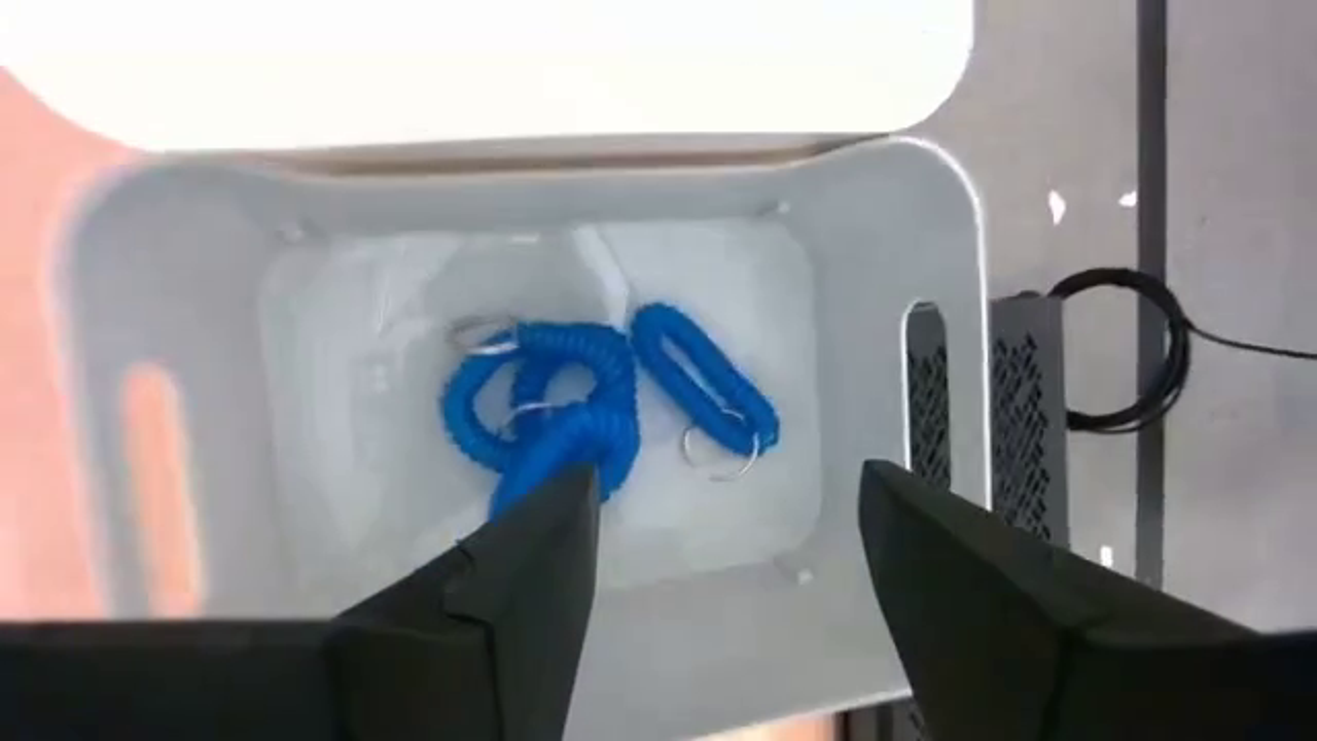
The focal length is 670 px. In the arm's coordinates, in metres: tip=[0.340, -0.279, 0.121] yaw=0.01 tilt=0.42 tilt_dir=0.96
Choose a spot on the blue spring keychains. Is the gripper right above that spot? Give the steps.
Blue spring keychains: pixel (587, 412)
Going straight down, the gripper lands at: (621, 433)
Gap right in the image ≈ -0.010 m
Gap up in the image ≈ 0.006 m
Image right, in the arm's axes = (cos(yaw), sin(yaw)) = (cos(0.01), sin(0.01)) = (1.000, 0.010)
Image up, in the arm's axes = (-sin(yaw), cos(yaw)) = (-0.010, 1.000)
Move = gap right × image right + gap up × image up = -0.010 × (1.000, 0.010) + 0.006 × (-0.010, 1.000) = (-0.010, 0.006) m
Target = tip + move = (0.340, -0.279) + (-0.010, 0.006) = (0.330, -0.273) m
Length of the move = √((-0.010)² + 0.006²) = 0.012 m
Lined up (within 0.02 m)? 0.012 < 0.02, so yes
